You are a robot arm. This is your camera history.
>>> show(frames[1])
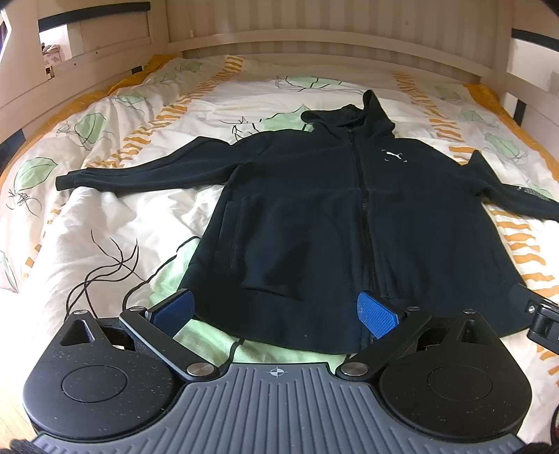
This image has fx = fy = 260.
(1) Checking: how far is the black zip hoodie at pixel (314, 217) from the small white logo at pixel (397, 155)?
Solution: 259 millimeters
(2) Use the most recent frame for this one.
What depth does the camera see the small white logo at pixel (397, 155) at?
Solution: 462 millimeters
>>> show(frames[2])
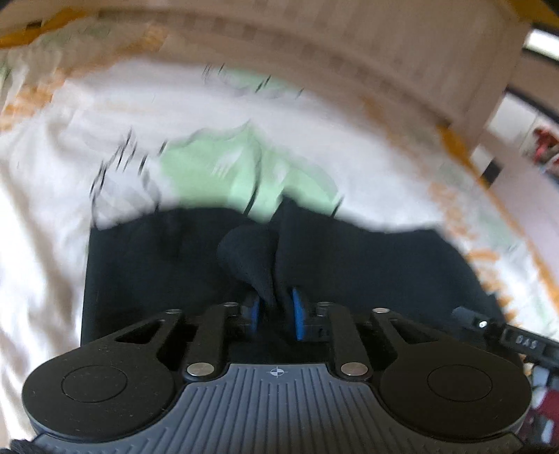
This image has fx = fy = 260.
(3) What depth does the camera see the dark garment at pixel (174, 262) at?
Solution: 160 millimeters
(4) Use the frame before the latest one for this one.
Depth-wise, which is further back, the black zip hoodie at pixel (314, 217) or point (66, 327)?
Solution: the black zip hoodie at pixel (314, 217)
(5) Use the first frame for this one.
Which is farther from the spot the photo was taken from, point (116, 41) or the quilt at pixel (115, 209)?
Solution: point (116, 41)
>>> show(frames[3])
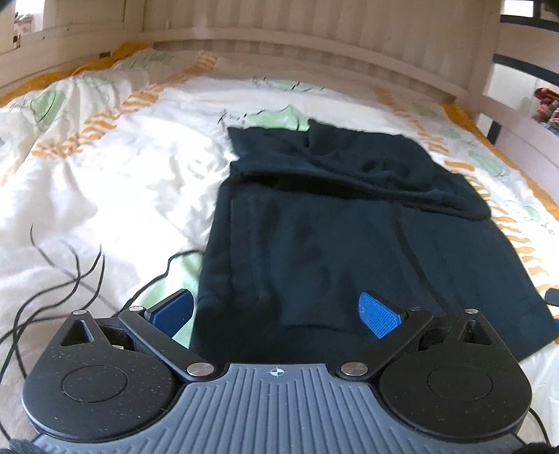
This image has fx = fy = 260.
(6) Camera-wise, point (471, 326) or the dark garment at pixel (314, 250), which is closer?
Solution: point (471, 326)
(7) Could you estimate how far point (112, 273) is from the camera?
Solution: 173 millimeters
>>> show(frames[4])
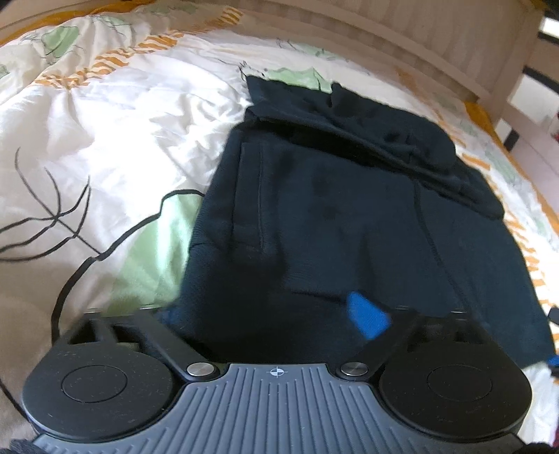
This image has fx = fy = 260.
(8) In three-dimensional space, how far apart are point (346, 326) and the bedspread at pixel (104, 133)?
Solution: 266 millimeters
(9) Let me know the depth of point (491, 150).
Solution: 661 millimeters
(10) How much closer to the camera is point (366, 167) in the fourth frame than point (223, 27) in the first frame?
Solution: 782 millimeters
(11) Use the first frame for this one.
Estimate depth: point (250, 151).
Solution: 479 millimeters
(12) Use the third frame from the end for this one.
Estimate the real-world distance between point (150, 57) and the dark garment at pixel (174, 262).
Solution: 702 millimeters
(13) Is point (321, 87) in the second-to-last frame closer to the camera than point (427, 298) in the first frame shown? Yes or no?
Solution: no
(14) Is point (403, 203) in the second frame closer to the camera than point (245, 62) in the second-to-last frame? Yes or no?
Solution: yes
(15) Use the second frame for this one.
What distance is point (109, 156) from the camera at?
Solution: 225 millimeters
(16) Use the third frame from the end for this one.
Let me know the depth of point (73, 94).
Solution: 290 millimeters
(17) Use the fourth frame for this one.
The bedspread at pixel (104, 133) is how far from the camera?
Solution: 202 millimeters
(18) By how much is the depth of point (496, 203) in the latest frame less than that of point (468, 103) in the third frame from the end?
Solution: 607 millimeters
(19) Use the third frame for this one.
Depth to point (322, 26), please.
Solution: 958 millimeters
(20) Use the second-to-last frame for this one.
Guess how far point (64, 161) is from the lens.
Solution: 284 millimeters
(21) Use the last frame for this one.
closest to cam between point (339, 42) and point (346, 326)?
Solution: point (346, 326)
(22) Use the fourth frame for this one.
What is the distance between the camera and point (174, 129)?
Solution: 228 millimeters
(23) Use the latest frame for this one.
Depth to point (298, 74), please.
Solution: 525 millimeters
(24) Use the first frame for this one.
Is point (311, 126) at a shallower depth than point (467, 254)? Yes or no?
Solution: no
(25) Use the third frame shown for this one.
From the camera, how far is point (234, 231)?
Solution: 225 millimeters
